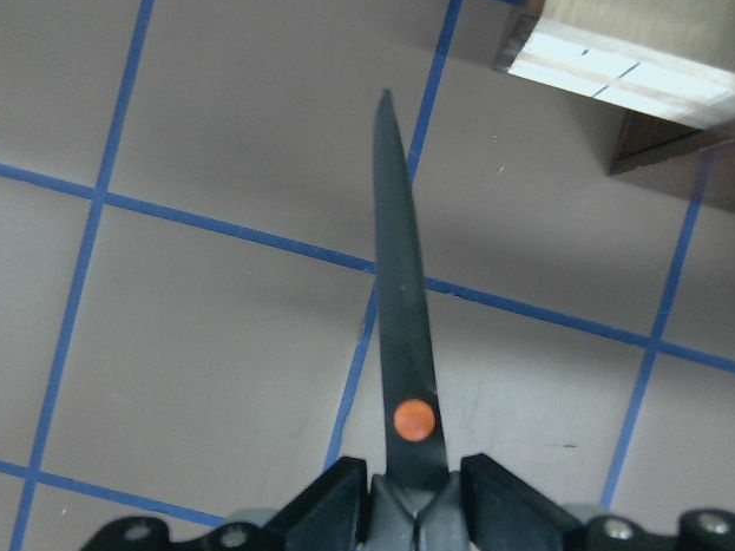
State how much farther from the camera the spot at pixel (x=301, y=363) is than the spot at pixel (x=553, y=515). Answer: Close to 13.6 inches.
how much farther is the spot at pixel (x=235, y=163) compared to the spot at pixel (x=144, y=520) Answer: Approximately 13.5 inches.
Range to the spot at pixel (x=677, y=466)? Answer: About 18.6 inches from the camera.
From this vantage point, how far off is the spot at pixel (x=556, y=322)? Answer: The camera is 18.2 inches from the spot at pixel (x=556, y=322).
